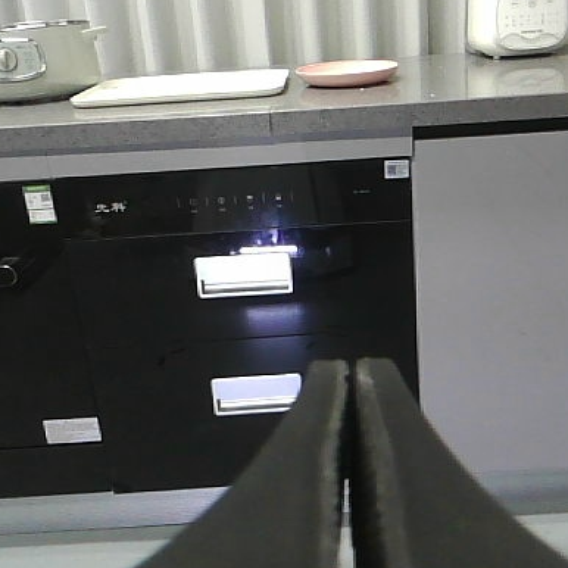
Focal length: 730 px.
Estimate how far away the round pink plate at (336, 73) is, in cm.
132.3
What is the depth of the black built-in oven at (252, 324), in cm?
128.2
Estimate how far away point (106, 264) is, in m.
1.252
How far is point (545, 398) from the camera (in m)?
1.342
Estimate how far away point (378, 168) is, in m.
1.191
